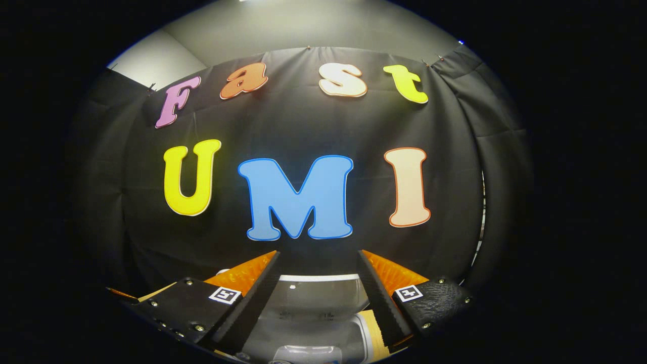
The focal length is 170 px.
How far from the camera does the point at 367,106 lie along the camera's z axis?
489 mm

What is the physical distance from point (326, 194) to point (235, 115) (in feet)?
1.402

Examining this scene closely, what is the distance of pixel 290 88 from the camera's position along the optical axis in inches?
18.69

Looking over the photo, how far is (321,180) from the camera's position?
45.3cm

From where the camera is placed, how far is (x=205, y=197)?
0.402m

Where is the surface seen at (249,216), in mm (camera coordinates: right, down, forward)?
(-213, 106, 435)

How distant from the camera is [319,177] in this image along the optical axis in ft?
1.487

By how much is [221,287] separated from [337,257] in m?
0.441

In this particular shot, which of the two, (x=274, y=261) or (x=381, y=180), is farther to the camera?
(x=381, y=180)

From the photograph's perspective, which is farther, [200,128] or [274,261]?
[200,128]

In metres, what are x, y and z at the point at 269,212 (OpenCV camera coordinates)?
(-0.148, 0.089, 0.435)

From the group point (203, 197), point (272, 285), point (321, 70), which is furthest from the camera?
point (321, 70)

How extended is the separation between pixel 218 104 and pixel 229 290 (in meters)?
0.632

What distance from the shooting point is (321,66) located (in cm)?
49.3

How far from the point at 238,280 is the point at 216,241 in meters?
0.452

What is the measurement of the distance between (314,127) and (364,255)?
0.441 metres

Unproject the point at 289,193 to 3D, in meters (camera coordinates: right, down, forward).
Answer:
(-0.087, 0.025, 0.442)

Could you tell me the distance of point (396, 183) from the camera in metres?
0.474

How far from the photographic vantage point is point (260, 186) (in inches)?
17.12

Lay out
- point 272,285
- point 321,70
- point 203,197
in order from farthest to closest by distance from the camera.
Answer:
point 321,70
point 203,197
point 272,285

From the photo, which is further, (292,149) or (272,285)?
(292,149)

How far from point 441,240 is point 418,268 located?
150 mm

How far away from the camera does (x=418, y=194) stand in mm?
475
